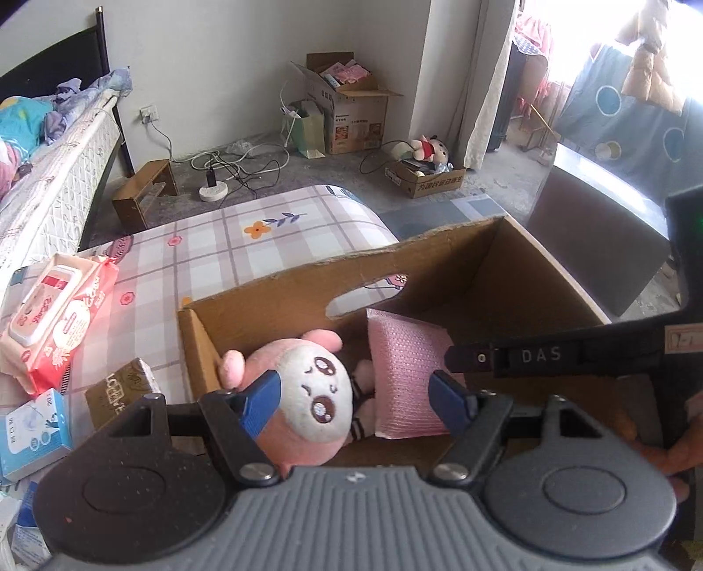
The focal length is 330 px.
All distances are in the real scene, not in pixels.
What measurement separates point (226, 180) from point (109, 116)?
68.9 centimetres

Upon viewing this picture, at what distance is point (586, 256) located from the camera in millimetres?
988

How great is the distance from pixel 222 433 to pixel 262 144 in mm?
1759

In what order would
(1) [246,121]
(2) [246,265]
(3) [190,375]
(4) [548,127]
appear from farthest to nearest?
(4) [548,127] > (1) [246,121] > (2) [246,265] > (3) [190,375]

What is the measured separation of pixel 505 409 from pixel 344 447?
0.200 meters

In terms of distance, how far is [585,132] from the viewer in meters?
1.573

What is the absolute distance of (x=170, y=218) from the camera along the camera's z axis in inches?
46.06

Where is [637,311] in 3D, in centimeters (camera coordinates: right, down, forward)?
(120.4, 4.8, 102.0)

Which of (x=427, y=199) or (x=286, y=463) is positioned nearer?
(x=286, y=463)

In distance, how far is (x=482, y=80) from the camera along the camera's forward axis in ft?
3.779

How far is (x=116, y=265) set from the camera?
0.363 meters

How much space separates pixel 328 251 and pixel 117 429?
347mm

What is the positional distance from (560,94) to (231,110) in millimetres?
2203

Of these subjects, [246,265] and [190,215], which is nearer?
[246,265]

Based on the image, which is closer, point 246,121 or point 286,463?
point 286,463

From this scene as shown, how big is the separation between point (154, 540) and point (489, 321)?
351mm

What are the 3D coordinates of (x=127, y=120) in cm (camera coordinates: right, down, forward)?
(-117.9, -93.0, 119.5)

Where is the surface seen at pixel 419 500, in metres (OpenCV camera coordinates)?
(0.012, 0.037, 0.052)

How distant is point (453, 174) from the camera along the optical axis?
53.58 inches

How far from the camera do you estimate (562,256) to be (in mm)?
1065

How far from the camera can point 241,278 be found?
365mm

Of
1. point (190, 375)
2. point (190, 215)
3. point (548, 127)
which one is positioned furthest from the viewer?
point (548, 127)

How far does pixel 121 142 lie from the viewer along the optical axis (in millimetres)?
1188
